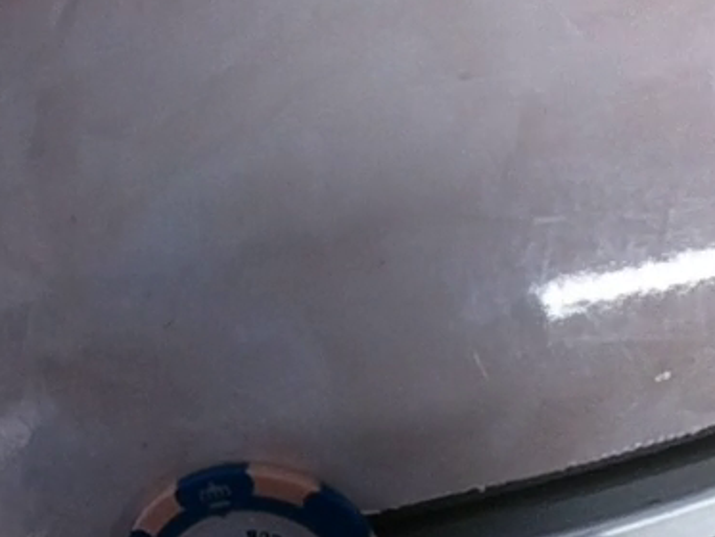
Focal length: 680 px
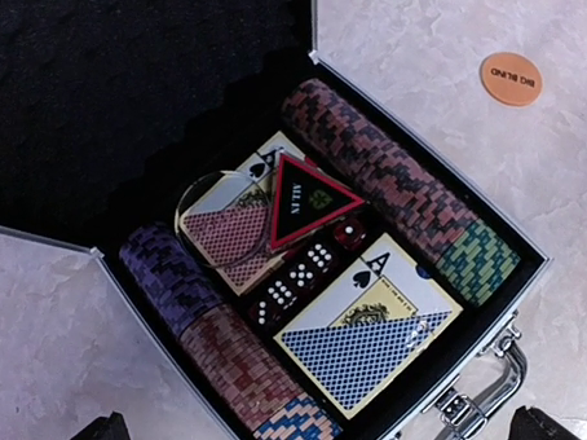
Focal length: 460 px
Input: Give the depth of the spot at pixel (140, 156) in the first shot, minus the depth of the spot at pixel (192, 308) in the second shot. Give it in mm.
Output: -169 millimeters
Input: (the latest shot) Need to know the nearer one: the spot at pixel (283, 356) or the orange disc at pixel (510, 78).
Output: The spot at pixel (283, 356)
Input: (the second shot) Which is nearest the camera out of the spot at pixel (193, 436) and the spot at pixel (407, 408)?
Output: The spot at pixel (407, 408)
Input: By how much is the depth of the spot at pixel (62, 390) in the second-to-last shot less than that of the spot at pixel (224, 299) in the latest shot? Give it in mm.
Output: 179 millimeters
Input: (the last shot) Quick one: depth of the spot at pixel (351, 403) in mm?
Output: 238 millimeters
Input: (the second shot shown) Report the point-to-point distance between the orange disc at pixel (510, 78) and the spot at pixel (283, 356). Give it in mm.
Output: 257 millimeters
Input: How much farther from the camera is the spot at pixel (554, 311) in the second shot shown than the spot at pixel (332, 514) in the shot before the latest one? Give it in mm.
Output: 165 millimeters
